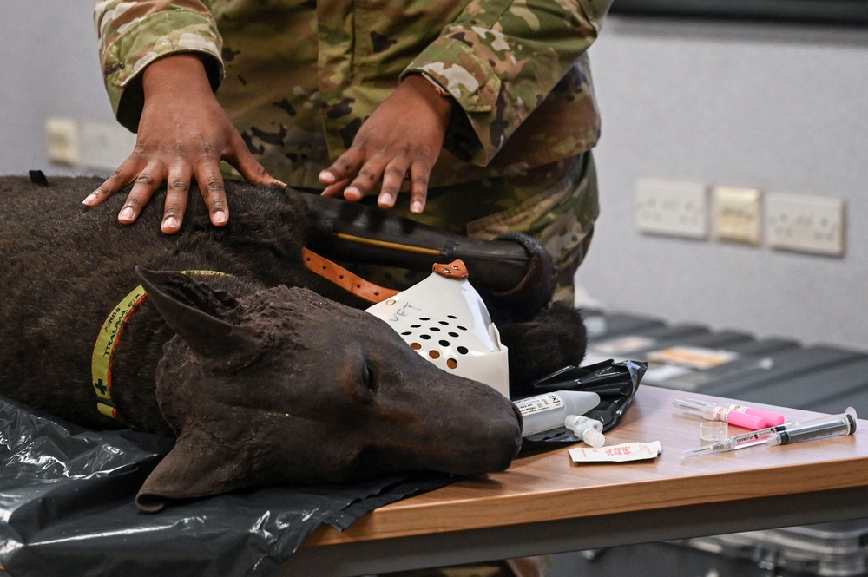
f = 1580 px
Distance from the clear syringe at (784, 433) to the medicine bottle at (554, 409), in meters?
0.165 m

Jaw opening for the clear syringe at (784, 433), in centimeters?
1.4 cm

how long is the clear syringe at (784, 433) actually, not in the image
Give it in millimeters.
127 mm

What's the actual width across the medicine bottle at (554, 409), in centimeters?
2.5 cm

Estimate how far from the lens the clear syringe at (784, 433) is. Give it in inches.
44.3 in

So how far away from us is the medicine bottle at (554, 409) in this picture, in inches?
45.4 in

